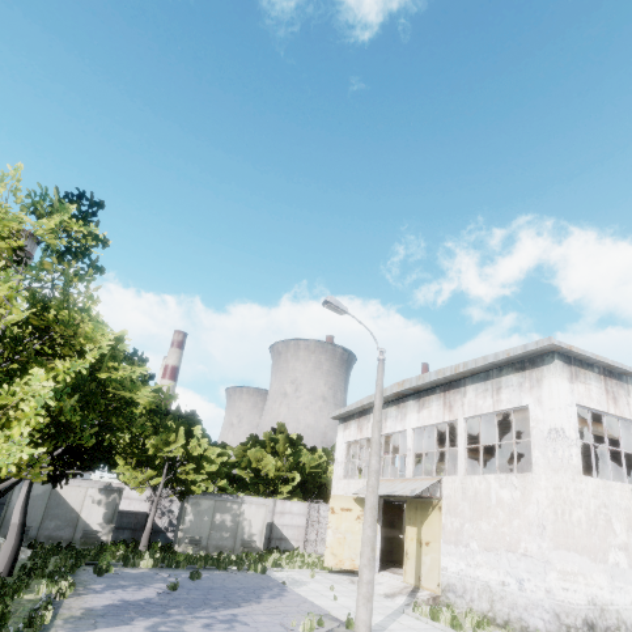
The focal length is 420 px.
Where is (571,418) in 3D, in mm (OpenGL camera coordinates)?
(9365, -3813, -14368)

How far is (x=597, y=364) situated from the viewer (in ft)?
52.2

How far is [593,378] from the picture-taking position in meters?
15.6

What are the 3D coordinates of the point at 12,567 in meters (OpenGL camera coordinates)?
(-11.20, -9.45, -15.45)

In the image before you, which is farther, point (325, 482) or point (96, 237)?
point (325, 482)

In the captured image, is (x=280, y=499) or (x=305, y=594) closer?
(x=305, y=594)

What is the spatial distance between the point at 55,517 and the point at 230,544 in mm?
9922

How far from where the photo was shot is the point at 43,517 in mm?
22904

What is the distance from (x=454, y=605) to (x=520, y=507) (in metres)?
4.50

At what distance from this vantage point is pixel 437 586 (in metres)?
16.8

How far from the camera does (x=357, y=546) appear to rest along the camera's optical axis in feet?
72.6

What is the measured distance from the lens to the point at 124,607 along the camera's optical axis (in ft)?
41.1

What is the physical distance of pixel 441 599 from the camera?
16.5 metres

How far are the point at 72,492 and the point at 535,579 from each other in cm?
2388

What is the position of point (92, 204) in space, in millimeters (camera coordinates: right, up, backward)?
(-5342, 2564, -10867)

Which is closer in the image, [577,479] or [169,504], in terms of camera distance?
[577,479]

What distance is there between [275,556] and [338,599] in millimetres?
9754

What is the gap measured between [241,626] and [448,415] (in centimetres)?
1261

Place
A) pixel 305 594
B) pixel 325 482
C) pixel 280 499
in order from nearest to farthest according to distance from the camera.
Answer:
pixel 305 594 → pixel 280 499 → pixel 325 482

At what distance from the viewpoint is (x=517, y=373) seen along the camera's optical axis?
1653 cm

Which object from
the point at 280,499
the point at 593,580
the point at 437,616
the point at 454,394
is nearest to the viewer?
the point at 593,580

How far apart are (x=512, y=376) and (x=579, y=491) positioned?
4996 millimetres

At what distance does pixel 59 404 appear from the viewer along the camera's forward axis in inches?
421
